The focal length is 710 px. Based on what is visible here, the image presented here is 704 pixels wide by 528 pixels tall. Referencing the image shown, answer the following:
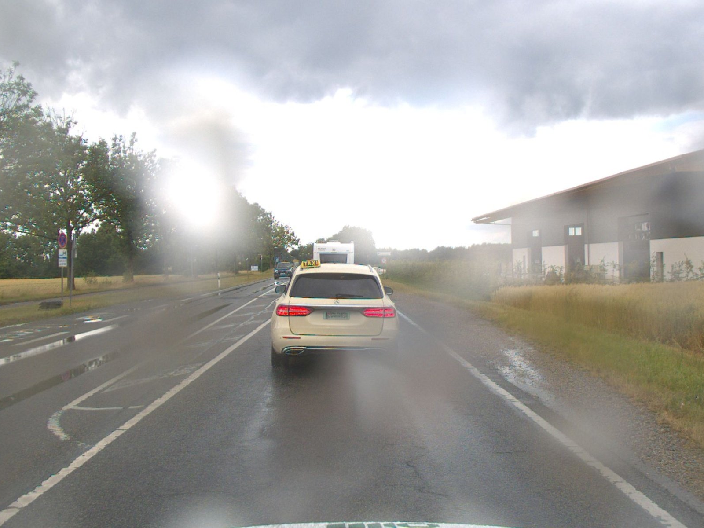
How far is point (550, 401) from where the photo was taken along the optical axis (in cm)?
815

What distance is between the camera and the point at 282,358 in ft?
30.1

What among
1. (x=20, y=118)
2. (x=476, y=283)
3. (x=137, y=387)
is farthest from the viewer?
(x=476, y=283)

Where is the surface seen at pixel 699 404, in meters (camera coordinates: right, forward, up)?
(3.43, 7.05, -1.32)

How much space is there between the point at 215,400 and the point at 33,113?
31.9 meters

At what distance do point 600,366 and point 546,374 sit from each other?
0.91 metres

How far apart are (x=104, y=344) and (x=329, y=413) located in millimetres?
6376

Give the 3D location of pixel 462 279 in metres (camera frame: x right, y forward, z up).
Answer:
(6.67, 42.93, -0.86)

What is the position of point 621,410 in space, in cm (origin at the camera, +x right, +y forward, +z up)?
(281, 745, -146)

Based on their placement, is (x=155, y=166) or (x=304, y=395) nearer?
(x=304, y=395)

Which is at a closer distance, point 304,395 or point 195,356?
point 304,395

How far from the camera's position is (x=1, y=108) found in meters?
35.5

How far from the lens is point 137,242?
64.1m

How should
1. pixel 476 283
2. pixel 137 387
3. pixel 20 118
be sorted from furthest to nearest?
pixel 476 283 → pixel 20 118 → pixel 137 387

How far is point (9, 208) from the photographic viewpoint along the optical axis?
111 feet

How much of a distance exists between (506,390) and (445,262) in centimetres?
4044

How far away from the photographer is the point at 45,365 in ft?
35.7

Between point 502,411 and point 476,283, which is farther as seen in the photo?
point 476,283

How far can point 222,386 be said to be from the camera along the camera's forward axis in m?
8.76

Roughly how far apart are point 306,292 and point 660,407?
14.5 ft

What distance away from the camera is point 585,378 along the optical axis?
9585 millimetres

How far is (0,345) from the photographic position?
1495 cm

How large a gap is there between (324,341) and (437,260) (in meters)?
45.5
